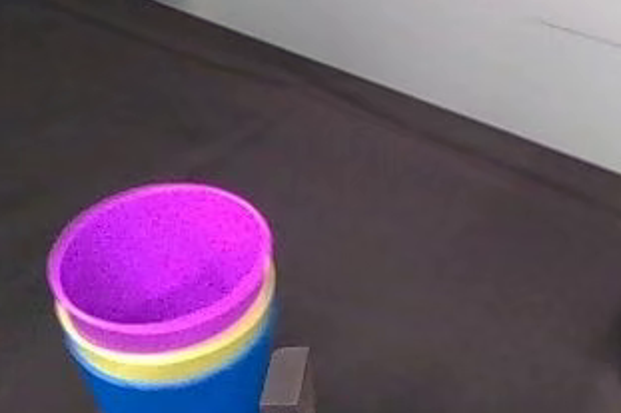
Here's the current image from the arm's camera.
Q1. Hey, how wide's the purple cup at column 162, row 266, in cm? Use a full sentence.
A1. Edge to edge, the purple cup at column 162, row 266 spans 6.3 cm.

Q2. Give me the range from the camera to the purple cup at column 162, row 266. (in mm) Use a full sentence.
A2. Seen from the camera, the purple cup at column 162, row 266 lies at a depth of 266 mm.

